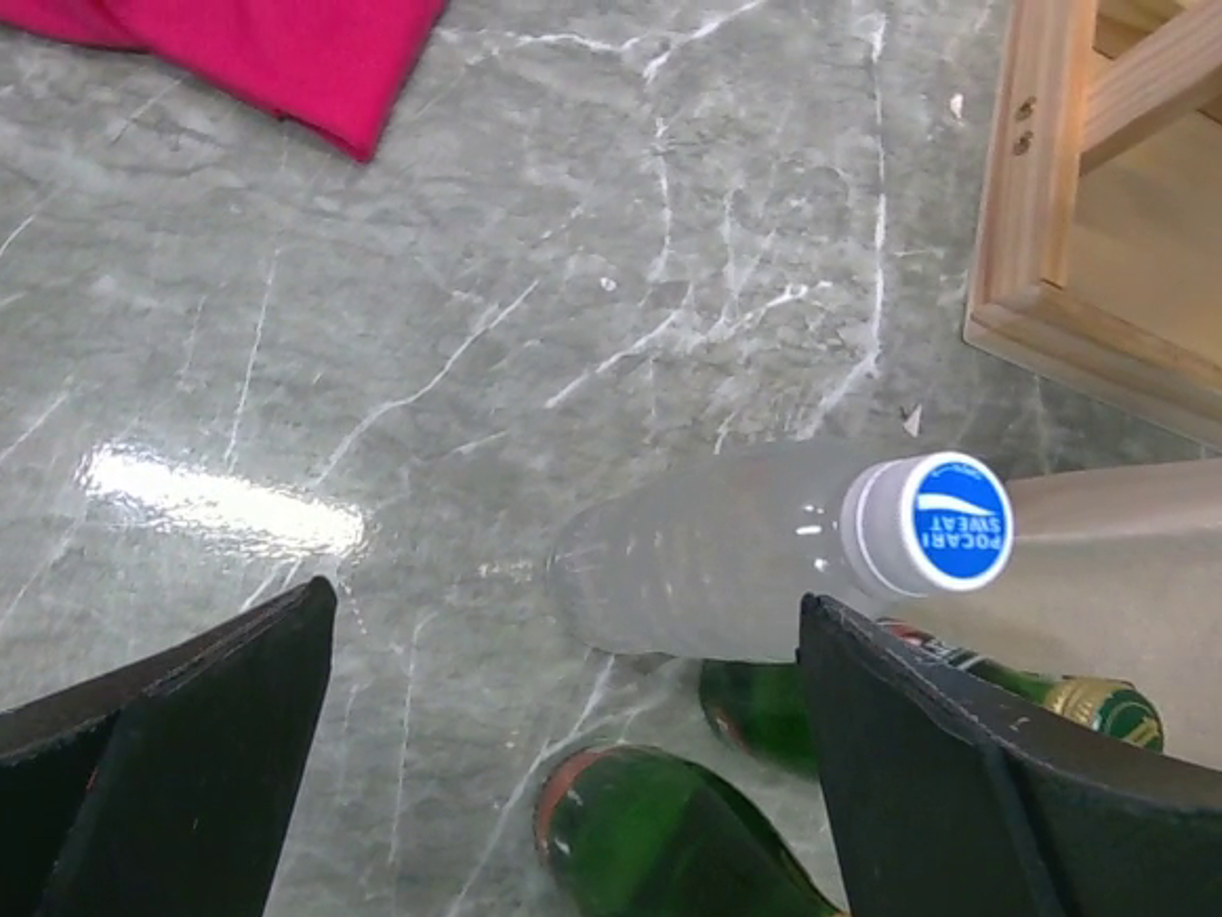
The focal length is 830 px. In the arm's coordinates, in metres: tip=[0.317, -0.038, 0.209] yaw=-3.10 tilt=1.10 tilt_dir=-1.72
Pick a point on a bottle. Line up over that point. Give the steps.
Bottle: pixel (671, 863)
Where the gripper would land: (413, 634)
Gap right in the picture ~ 0.063 m
Gap up in the picture ~ -0.069 m
Picture right, in the arm's axes = (cos(yaw), sin(yaw)) = (cos(-3.10), sin(-3.10)) = (-0.999, -0.042)
Picture up, in the arm's axes = (-sin(yaw), cos(yaw)) = (0.042, -0.999)
Move = gap right * picture right + gap up * picture up = 0.063 * (-0.999, -0.042) + (-0.069) * (0.042, -0.999) = (-0.066, 0.066) m
Goal = tip + move = (0.317, -0.038) + (-0.066, 0.066) = (0.251, 0.028) m
Length of the move = sqrt((-0.066)**2 + 0.066**2) = 0.093 m
Lined up before the move (within 0.02 m)? 0.093 >= 0.02, so no
